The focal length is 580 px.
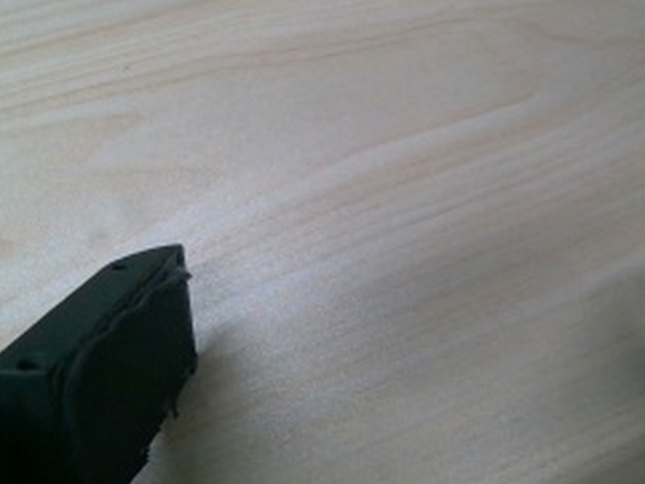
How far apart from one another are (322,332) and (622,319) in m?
0.055

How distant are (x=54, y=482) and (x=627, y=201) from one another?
0.108 metres

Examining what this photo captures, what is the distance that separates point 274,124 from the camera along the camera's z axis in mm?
129

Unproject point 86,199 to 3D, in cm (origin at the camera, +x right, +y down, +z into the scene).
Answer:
(-4.7, -0.9, 12.4)

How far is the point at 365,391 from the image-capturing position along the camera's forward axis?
9.9cm

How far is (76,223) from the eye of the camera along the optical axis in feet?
0.397

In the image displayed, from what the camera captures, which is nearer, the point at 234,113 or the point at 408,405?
the point at 408,405

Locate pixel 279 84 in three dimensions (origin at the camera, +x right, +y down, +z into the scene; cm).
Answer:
(-0.9, -3.6, 13.5)

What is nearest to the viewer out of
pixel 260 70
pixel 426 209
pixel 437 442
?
pixel 437 442

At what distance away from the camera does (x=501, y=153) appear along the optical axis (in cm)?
12.1

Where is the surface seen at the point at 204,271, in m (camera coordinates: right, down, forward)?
(-0.022, 0.006, 0.113)

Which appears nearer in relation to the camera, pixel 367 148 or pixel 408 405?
pixel 408 405

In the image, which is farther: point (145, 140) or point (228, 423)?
point (145, 140)

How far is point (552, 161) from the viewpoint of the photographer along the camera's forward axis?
0.118m

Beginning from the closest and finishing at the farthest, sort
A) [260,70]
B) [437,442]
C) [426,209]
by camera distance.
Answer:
[437,442] → [426,209] → [260,70]

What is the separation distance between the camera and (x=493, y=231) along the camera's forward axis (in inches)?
4.40

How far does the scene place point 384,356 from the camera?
0.333 ft

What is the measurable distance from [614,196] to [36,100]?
0.128 metres

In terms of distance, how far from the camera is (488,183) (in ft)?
0.384

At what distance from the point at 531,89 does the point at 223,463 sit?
0.100 m

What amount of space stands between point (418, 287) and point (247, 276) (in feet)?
0.106

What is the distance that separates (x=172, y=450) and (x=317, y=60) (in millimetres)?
90

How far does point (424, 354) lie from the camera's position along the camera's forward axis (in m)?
0.101
